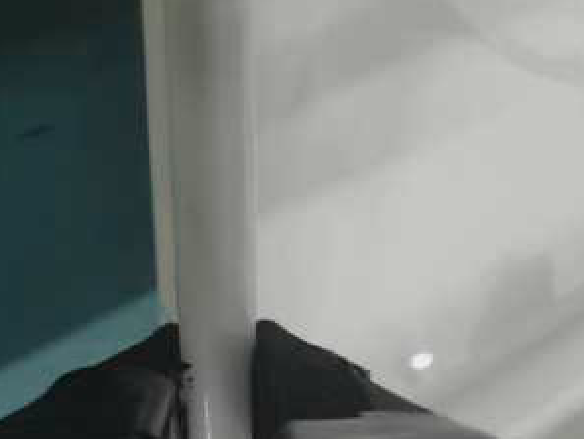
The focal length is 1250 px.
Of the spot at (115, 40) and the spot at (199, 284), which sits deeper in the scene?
the spot at (115, 40)
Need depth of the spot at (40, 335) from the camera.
around 22.2 centimeters
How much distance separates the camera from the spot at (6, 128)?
around 20.7 centimeters
